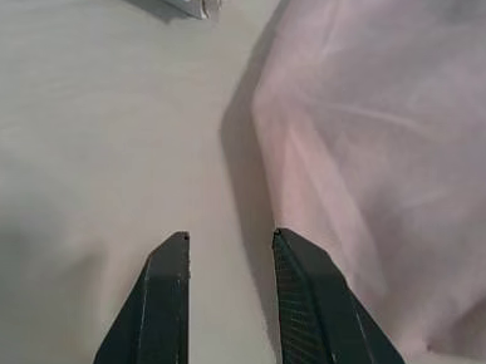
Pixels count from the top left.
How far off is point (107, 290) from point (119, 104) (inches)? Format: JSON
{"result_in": 3.3}
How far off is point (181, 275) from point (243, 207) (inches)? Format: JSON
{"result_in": 4.7}
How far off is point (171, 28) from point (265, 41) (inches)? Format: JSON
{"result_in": 1.8}
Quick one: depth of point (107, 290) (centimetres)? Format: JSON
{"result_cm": 19.1}
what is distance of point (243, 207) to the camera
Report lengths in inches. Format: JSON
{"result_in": 8.2}
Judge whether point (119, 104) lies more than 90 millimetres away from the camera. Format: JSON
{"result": true}
